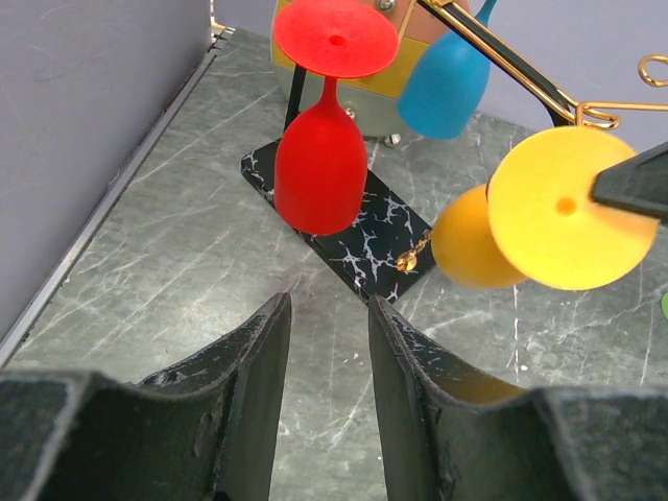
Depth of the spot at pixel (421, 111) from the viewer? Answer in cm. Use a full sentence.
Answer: In camera coordinates, the spot at pixel (421, 111) has a depth of 43.2cm.
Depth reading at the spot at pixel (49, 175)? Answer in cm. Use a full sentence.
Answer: From the lens, the spot at pixel (49, 175) is about 39.9cm away.
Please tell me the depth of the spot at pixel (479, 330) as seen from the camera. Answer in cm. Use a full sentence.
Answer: The spot at pixel (479, 330) lies at roughly 49.1cm from the camera.
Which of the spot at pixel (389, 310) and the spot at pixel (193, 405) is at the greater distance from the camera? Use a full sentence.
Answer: Of the spot at pixel (389, 310) and the spot at pixel (193, 405), the one sitting further away is the spot at pixel (389, 310).
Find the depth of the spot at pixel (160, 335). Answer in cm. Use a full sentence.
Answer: The image puts the spot at pixel (160, 335) at a depth of 40.7cm.
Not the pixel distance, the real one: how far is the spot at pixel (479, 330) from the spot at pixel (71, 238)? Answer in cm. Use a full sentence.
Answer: The distance of the spot at pixel (479, 330) from the spot at pixel (71, 238) is about 49.0cm.
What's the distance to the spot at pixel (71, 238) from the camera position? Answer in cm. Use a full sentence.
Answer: The distance between the lens and the spot at pixel (71, 238) is 46.5cm.
